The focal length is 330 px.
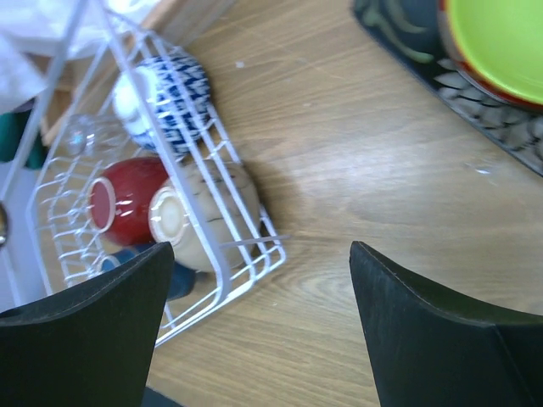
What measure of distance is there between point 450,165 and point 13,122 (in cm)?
71.8

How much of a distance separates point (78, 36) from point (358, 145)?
30.0cm

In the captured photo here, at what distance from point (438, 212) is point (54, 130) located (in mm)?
545

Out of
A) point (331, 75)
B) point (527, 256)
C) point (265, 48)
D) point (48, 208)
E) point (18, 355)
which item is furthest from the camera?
point (48, 208)

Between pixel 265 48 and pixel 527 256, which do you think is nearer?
pixel 527 256

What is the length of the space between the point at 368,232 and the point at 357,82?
0.396ft

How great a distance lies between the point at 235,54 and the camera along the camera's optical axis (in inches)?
13.53

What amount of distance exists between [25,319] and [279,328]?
283 mm

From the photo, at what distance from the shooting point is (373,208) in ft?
0.864

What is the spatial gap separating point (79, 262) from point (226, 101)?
0.442 m

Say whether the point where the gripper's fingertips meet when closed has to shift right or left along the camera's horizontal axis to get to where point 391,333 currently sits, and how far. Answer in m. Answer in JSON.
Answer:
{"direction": "right", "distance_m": 0.040}

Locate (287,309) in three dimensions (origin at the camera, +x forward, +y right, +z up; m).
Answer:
(0.321, 0.013, -0.101)

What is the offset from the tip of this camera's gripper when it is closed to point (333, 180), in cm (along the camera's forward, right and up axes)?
(13.5, 5.6, 4.1)

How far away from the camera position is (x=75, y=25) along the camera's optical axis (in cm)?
31.8

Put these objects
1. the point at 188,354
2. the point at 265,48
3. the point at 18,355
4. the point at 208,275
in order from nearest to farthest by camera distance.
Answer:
the point at 18,355 → the point at 265,48 → the point at 208,275 → the point at 188,354

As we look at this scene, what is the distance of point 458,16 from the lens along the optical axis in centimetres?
18.5

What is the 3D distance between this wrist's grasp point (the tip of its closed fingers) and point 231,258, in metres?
0.154

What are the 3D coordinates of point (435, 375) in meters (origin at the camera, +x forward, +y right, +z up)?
(0.070, 0.034, -0.036)

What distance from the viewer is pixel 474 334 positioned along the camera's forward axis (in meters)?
0.055

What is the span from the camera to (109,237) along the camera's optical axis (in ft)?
1.192

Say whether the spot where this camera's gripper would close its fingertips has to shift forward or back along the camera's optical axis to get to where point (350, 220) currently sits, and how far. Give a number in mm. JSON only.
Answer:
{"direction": "forward", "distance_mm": 127}

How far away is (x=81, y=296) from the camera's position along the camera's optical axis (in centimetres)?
8.7

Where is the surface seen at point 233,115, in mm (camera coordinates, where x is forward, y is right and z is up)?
(350, -42, 94)

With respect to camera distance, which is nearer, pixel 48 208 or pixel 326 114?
pixel 326 114

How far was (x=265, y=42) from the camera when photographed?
12.59 inches

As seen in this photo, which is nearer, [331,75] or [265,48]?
[331,75]

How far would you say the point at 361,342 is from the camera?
0.276m
